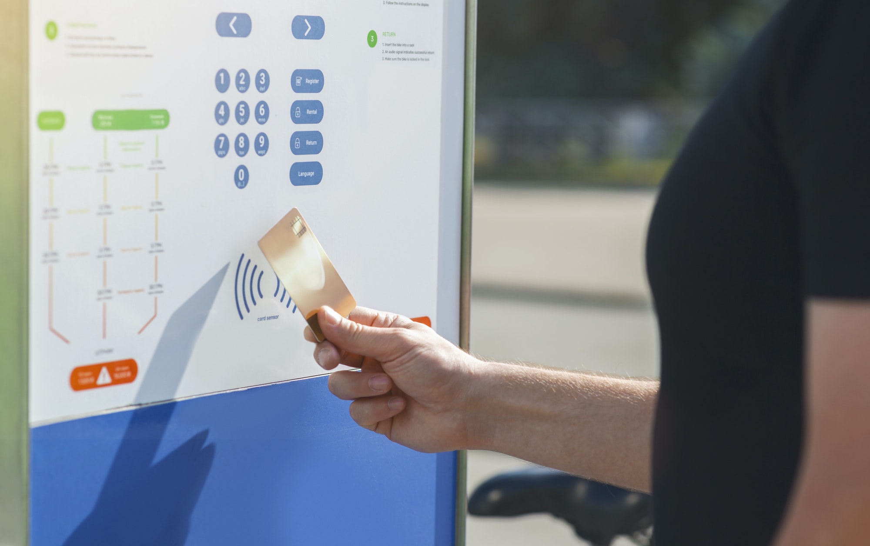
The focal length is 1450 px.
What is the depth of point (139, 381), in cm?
96.4
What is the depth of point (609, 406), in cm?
111.2
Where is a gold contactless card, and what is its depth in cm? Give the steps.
Pixel: (304, 269)
Edges: (278, 221), (342, 314)
Size in the image = √((342 − 278)² + (314 − 221)²) = 113 px
Actual size ≈ 8.0 cm
Depth = focal length × actual size / size in the image = 1450 × 8.0 / 113 = 102.7 cm
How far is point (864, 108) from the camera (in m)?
0.718
